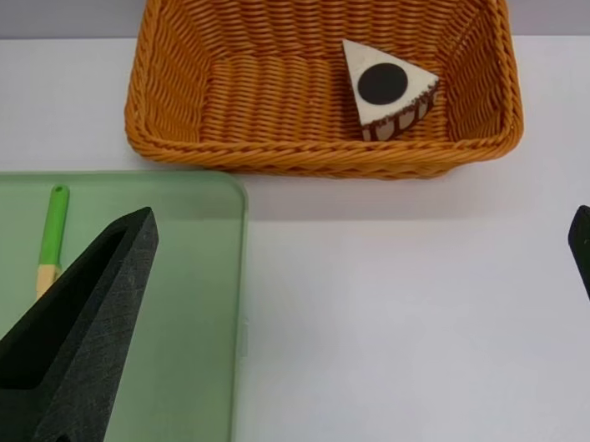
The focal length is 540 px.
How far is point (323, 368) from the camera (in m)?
0.413
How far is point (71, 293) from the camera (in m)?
0.091
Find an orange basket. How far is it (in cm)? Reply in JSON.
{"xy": [241, 103], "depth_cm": 50.2}
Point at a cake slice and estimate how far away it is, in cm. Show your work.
Position in the image: (394, 87)
Opposite edges: (353, 92), (435, 75)
Apparent size = √((435 - 353)² + (92 - 75)²) = 84 px
True size ≈ 6.7 cm
Distance = focal length × true size / apparent size = 540 × 6.7 / 84 = 43.1 cm
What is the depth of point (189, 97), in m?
0.484
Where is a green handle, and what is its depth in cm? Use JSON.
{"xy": [60, 193], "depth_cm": 46.6}
